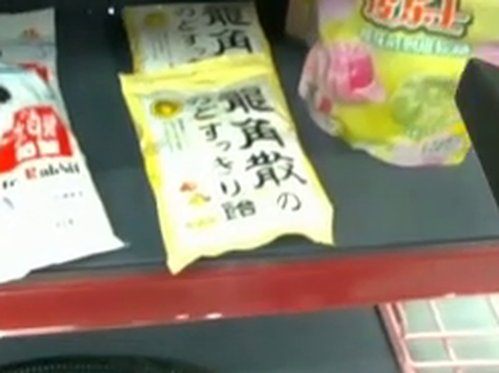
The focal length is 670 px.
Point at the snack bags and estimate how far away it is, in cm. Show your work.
Position in the image: (218, 137)
Endpoints: (149, 180), (297, 141)
Size in pixels = sqrt((297 - 149)**2 + (180 - 141)**2) = 153 px
Real size ~ 11.3 cm
Depth = focal length * real size / size in pixels = 670 * 11.3 / 153 = 49.5 cm
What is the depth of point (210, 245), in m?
0.43
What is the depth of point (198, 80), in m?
0.53
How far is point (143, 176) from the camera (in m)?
0.48
